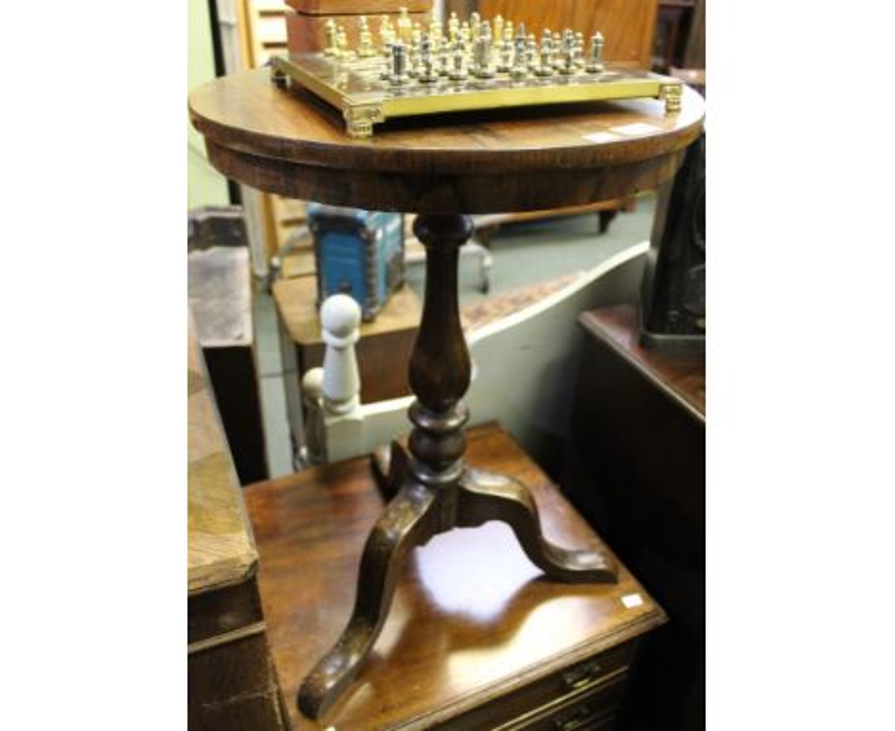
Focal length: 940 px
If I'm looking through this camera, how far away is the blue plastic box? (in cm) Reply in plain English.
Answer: The depth is 199.0cm.
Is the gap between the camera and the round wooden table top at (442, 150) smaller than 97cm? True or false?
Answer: True
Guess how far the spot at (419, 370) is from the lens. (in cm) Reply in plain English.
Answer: 110.4cm from the camera.
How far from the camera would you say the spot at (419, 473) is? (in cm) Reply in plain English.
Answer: 116.2cm.
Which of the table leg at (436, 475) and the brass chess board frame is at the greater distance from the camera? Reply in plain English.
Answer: The table leg is more distant.
